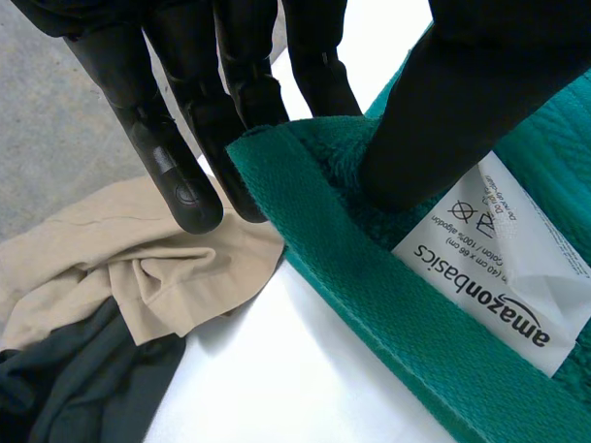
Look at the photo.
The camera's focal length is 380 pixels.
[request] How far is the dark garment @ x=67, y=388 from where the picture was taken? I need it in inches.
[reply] about 10.7 inches
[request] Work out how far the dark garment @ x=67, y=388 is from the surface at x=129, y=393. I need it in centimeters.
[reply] about 4.3 centimeters
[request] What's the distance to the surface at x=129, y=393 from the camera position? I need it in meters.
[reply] about 0.290 meters
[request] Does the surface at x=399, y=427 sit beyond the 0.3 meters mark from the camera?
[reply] no
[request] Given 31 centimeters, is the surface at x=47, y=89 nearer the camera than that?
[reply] no
